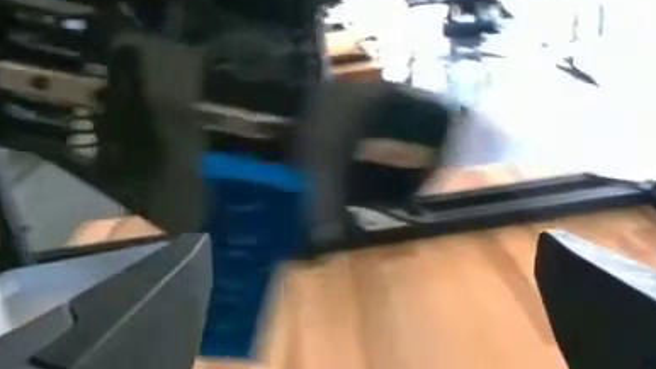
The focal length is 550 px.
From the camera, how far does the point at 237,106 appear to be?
0.648 feet

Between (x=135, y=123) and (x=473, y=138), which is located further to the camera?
(x=473, y=138)

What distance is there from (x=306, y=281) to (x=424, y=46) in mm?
4095

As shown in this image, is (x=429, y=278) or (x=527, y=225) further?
(x=527, y=225)

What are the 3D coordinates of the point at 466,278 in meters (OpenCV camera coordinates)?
(0.138, 0.093, 0.552)

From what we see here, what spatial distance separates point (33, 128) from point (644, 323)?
19.8cm

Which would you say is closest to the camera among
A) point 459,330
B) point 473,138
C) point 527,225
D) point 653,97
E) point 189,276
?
point 189,276

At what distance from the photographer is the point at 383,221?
2.098 ft

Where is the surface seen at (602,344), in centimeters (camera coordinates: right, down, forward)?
(4.3, 2.5, 8.6)

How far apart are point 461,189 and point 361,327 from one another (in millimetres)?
278

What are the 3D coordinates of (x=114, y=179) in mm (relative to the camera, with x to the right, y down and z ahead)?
(-76, -2, 197)

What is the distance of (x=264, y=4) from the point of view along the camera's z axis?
0.210m

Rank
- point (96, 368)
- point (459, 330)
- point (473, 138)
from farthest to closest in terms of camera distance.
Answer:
point (473, 138)
point (459, 330)
point (96, 368)

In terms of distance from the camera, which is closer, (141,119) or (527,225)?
(141,119)

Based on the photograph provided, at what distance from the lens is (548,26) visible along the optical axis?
4218 millimetres

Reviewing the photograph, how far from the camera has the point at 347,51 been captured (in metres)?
1.788

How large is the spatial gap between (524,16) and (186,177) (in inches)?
178.76

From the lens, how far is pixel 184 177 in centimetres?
17.4

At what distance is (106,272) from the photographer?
55.9cm

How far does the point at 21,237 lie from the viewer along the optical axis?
60.7 cm

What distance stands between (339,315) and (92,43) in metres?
0.386

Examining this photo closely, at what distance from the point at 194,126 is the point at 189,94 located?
0.039ft

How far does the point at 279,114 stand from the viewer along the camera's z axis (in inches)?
7.94
